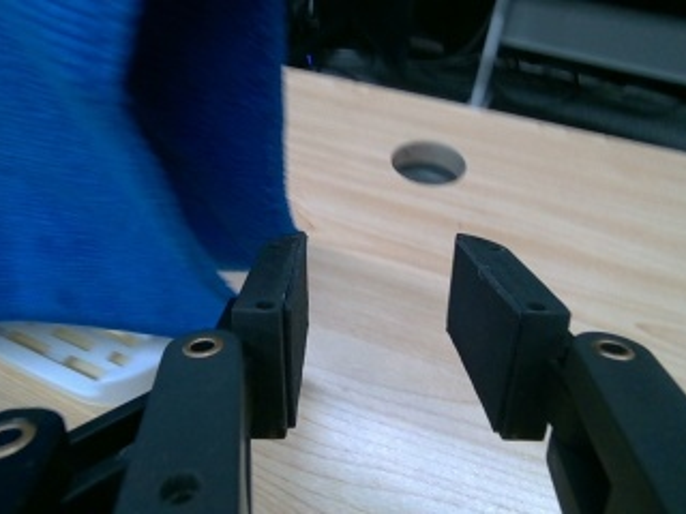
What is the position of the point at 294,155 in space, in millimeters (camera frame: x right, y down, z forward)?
(-33, -69, 317)

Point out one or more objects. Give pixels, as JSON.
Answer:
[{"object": "cloth", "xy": [50, 161]}]

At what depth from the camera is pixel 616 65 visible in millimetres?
1315

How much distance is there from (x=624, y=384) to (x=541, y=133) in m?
0.32

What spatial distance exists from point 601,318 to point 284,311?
206mm

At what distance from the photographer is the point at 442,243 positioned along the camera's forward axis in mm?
262

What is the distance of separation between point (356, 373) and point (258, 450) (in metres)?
0.05

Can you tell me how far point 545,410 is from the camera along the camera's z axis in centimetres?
7.7

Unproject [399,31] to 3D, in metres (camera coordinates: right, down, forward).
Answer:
(0.174, -0.693, 1.421)

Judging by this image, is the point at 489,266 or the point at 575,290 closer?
the point at 489,266

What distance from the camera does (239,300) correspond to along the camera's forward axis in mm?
77

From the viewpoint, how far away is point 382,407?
0.19m

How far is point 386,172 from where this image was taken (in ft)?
1.00

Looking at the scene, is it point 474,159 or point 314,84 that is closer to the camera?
point 474,159

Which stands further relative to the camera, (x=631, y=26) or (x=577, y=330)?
(x=631, y=26)

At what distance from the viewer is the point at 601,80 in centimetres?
175.1

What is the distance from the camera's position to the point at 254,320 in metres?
0.07

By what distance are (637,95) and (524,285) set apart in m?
2.00
